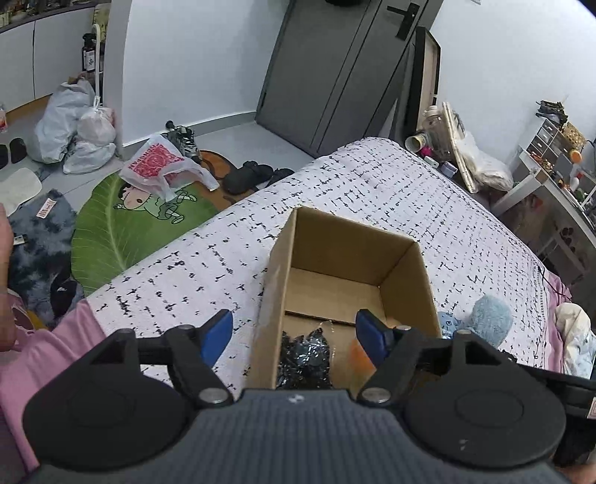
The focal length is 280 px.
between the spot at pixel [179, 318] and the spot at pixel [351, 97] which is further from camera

spot at pixel [351, 97]

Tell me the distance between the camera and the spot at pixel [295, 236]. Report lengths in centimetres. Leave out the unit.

31.9

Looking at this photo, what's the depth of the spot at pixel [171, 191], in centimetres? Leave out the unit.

96.2

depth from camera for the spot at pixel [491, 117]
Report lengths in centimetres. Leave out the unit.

88.6

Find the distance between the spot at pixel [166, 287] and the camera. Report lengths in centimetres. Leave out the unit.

27.5

